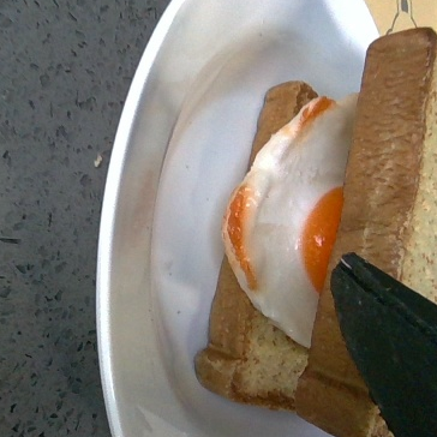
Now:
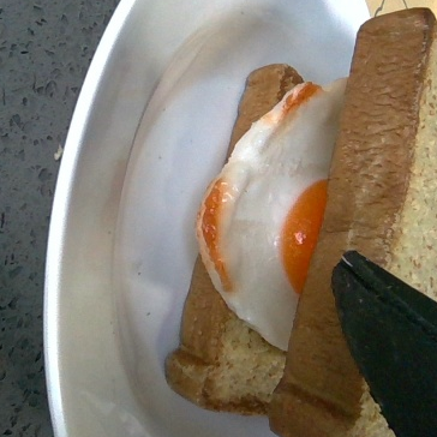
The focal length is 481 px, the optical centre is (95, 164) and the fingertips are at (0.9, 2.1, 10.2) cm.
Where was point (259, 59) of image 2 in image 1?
[277, 77]
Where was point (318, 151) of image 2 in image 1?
[334, 160]
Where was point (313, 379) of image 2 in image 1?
[336, 366]
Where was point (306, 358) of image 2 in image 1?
[329, 346]
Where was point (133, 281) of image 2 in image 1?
[165, 281]
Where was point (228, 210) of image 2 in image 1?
[252, 214]
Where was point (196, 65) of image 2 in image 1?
[218, 83]
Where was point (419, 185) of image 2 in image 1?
[429, 187]
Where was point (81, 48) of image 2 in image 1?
[116, 67]
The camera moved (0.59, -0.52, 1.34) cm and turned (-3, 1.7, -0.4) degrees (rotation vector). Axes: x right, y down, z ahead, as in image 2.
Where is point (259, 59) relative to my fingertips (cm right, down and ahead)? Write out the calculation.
Same point in image 1: (277, 77)
Lens distortion: small
Corrected for the turn = (277, 77) rotated by (3, -1.7, 0.4) degrees = (263, 53)
Shift in y = 53 - 59 = -6 px, too small to triangulate
Depth ~ 16.4 cm
Right of the camera = (x - centre x) * depth / focal length = (259 - 95) * 16.4 / 481 = 5.6 cm
Down from the camera = (y - centre y) * depth / focal length = (59 - 164) * 16.4 / 481 = -3.6 cm
Offset = (right, down, depth) - fingertips = (5.6, -3.6, 16.4) - (0.9, 2.1, 10.2) = (4.7, -5.7, 6.2) cm
Is that point where the fingertips would close? no
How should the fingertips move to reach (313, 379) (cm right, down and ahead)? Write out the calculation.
Same point in image 1: (336, 366)
Lens distortion: small
Corrected for the turn = (336, 366) rotated by (3, -1.7, 0.4) degrees = (313, 336)
Shift in y = 336 - 379 = -43 px
Pixels from centre = 336 - 164 = 172 px
Depth = (focal length * move down - pixels from centre * move ahead) / shift = (481 * (-0.52) - 172 * 1.34) / (-43) = (-250.12 - 230.48) / (-43) = -480.6 / (-43) = 11.2 cm
Right of the camera = (x - centre x) * depth / focal length = (313 - 95) * 11.2 / 481 = 5.1 cm
Down from the camera = (y - centre y) * depth / focal length = (379 - 164) * 11.2 / 481 = 5.0 cm
Offset = (right, down, depth) - fingertips = (5.1, 5.0, 11.2) - (0.9, 2.1, 10.2) = (4.2, 2.9, 1.0) cm
Is that point where the fingertips would close? no
